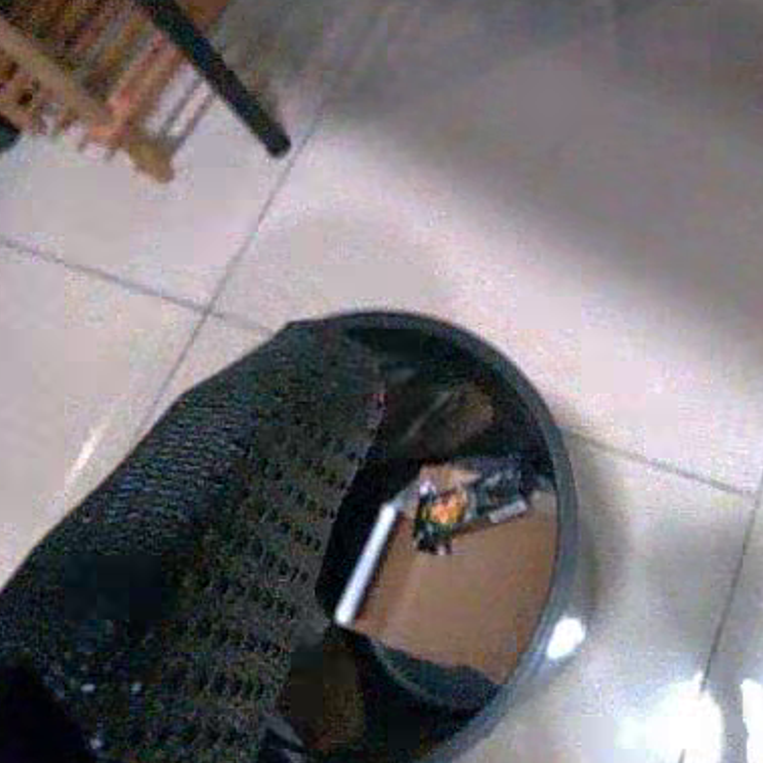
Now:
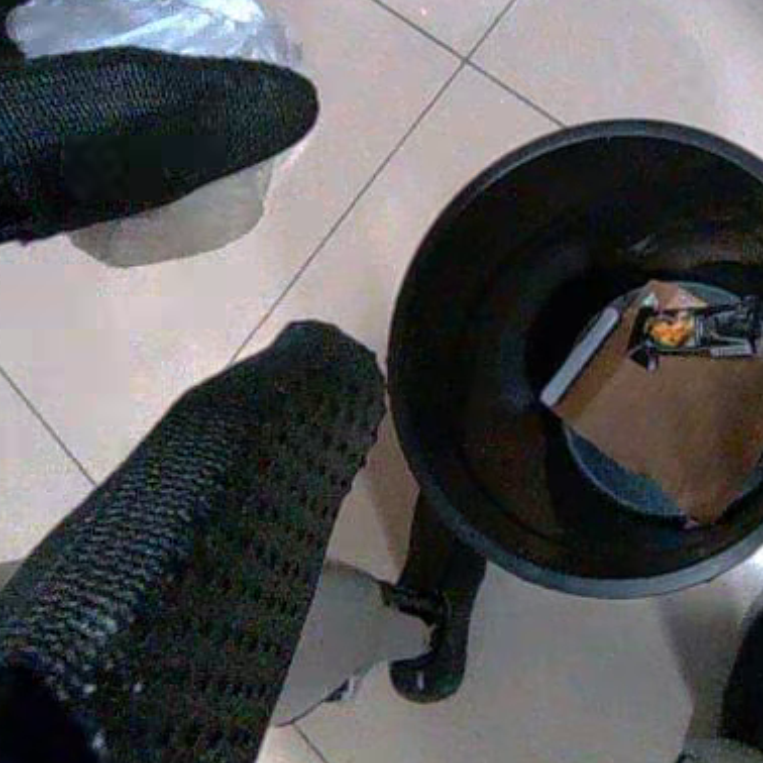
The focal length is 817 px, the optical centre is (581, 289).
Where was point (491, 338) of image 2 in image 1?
hidden
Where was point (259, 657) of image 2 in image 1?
on the gripper
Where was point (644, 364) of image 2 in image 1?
[433, 550]
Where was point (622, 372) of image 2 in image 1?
[414, 566]
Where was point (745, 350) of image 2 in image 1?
[521, 507]
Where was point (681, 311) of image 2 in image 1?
[457, 489]
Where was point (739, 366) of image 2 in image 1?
[518, 524]
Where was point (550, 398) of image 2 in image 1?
[346, 616]
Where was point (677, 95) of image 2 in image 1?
[413, 294]
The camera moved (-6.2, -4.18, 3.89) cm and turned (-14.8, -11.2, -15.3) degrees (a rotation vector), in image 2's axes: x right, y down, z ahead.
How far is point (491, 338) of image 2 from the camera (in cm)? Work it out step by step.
In image 1: hidden, so can't triangulate
Estimated depth: about 56.3 cm
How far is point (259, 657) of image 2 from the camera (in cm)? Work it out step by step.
In image 1: it moves with the camera, so can't triangulate
Estimated depth: about 7.3 cm
